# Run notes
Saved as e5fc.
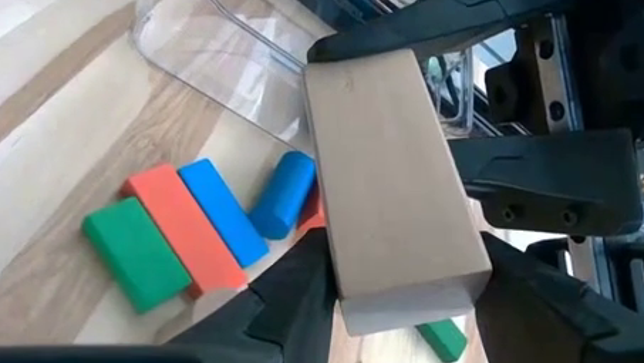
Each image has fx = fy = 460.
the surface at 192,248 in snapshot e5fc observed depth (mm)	280
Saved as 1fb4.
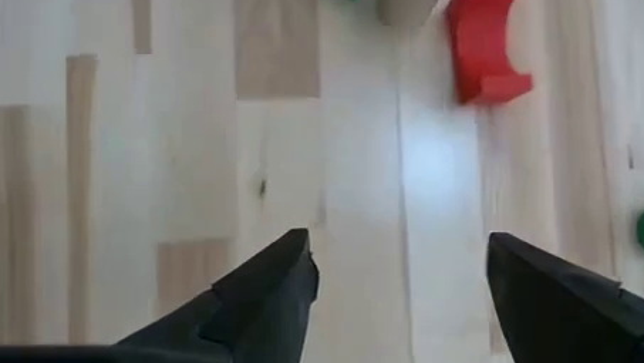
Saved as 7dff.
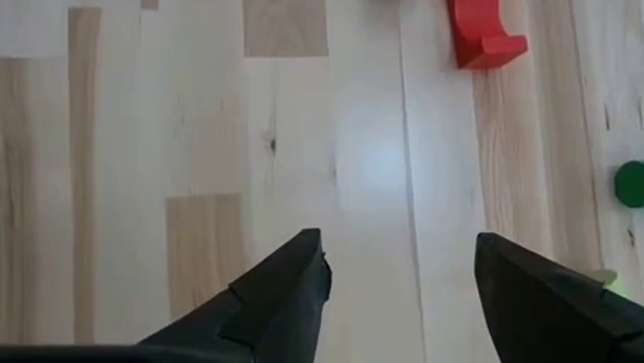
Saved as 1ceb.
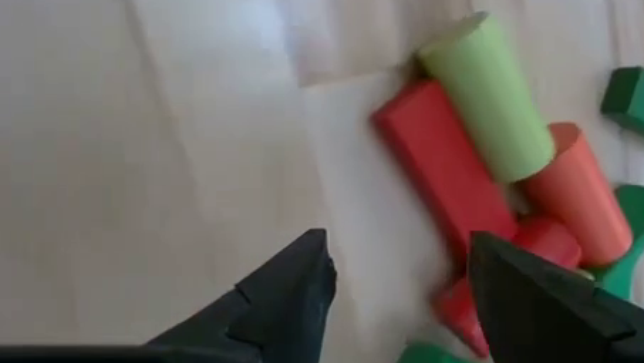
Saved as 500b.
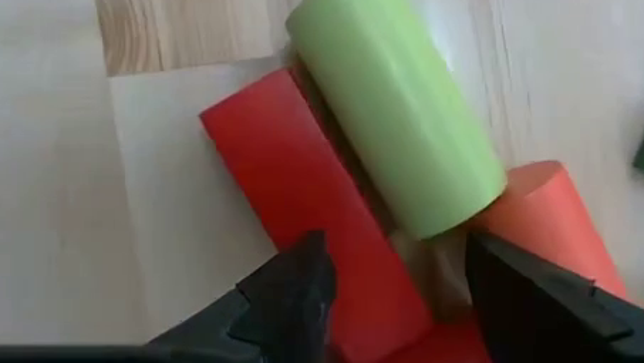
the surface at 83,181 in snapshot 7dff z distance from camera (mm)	239
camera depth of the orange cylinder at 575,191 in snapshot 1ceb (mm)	179
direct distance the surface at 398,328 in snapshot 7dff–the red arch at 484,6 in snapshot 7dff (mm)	194
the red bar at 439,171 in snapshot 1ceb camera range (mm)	170
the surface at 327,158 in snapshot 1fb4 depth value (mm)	253
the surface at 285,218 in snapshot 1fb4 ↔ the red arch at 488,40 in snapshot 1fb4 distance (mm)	149
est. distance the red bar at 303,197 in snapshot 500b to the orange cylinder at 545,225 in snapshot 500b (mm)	56
